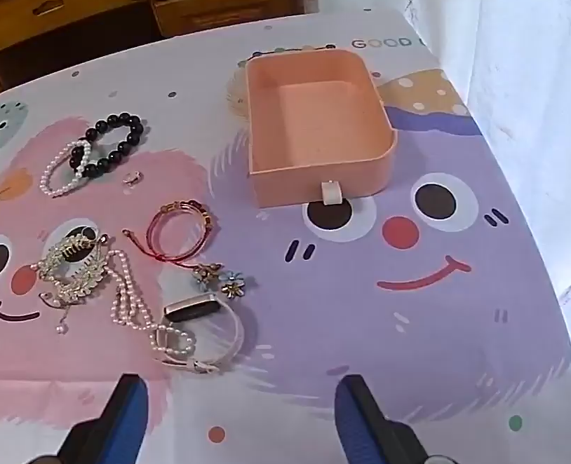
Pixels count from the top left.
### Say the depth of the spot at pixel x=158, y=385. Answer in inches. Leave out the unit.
12.3

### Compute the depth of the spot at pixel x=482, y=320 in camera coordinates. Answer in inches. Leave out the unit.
12.6

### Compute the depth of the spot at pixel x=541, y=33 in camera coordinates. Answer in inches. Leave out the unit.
10.3

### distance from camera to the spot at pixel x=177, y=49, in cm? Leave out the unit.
56.0

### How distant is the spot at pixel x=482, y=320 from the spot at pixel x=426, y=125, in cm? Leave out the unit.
22.0

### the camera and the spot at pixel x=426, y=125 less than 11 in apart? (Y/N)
N

